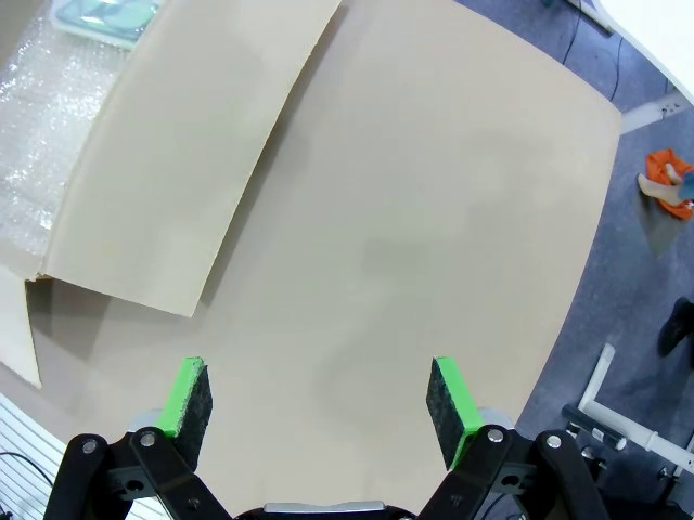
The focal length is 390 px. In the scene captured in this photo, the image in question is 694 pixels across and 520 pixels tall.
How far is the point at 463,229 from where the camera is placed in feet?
1.110

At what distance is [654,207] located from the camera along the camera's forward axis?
4.236 feet

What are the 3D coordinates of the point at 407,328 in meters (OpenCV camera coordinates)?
(0.052, 0.053, 0.337)

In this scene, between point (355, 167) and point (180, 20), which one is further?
point (355, 167)

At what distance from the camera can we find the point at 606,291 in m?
1.267

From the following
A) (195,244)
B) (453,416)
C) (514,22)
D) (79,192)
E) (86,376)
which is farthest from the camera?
(514,22)

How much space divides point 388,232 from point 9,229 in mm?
372

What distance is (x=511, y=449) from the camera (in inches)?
3.52

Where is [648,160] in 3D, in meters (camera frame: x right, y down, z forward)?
(1.274, -0.454, 1.269)

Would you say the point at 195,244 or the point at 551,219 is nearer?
the point at 195,244

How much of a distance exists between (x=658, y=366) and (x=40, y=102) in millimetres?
2067

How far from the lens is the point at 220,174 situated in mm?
286

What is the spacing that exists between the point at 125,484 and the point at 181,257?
0.224 metres

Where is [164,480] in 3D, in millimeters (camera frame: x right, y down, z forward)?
(-42, 48, 73)

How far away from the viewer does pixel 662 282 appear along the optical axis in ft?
4.258

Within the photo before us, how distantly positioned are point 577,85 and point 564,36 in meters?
1.364

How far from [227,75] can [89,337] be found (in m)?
0.269

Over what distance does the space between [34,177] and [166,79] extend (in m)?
0.206

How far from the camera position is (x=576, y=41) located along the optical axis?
1.266 meters

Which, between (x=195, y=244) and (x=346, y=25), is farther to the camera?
(x=346, y=25)

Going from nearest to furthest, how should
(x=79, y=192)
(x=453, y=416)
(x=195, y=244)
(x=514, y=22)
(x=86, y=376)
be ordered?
(x=453, y=416) < (x=79, y=192) < (x=195, y=244) < (x=86, y=376) < (x=514, y=22)

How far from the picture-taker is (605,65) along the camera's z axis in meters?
1.277

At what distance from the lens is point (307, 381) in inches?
13.05
